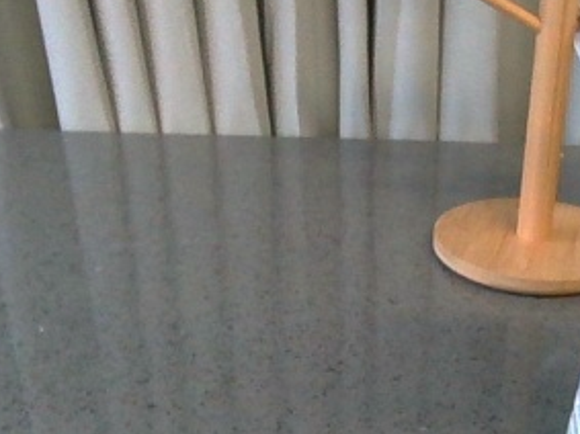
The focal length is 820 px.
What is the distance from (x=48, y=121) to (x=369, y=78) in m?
0.30

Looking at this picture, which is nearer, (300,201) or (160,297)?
(160,297)

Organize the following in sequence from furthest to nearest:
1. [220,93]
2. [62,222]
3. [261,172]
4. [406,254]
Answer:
[220,93], [261,172], [62,222], [406,254]

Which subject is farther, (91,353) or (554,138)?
(554,138)

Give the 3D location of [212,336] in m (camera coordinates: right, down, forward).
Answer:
(-0.040, 0.064, 0.435)

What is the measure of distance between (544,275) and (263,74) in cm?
36.1

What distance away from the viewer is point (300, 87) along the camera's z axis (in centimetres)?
73.1

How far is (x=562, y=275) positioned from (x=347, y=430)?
7.11 inches

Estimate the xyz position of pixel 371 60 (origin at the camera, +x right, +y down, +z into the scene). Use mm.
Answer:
(72, -133, 719)

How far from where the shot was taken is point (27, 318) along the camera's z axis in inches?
18.03

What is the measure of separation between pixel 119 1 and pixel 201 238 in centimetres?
26.6

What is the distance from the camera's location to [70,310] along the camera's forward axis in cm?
46.7

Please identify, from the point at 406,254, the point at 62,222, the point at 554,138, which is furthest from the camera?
the point at 62,222

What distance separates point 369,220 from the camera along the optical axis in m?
0.58

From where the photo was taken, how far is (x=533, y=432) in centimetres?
34.5

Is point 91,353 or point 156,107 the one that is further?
point 156,107

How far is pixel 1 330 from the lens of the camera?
0.45 meters

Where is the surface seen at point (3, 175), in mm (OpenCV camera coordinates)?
(-220, -30, 674)

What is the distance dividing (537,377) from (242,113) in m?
0.43

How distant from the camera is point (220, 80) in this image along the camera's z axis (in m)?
0.74

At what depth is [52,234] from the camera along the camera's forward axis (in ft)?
1.85

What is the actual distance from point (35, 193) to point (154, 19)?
0.19 metres

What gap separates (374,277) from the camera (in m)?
0.49
